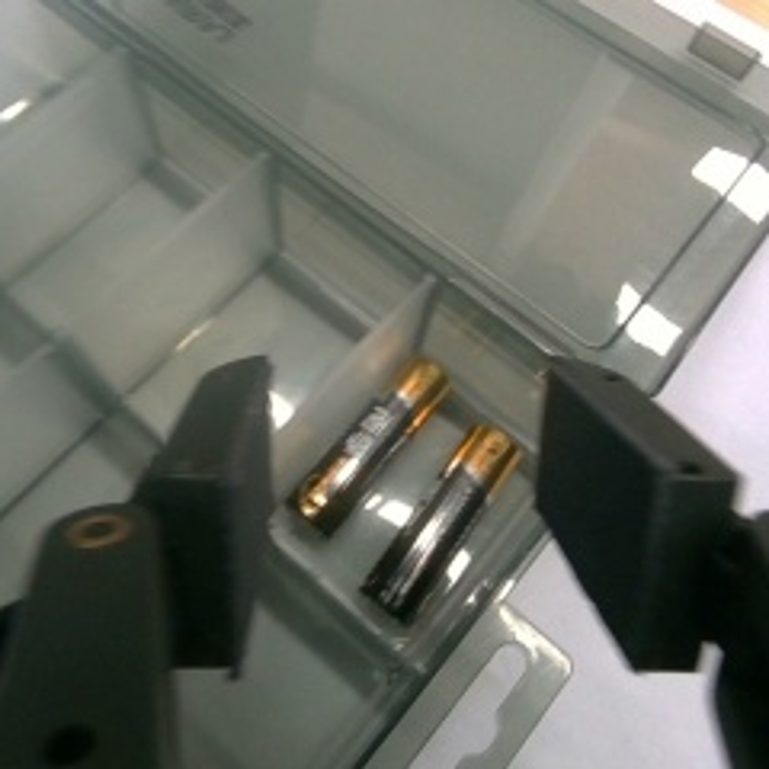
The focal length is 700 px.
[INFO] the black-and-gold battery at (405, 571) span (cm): 5
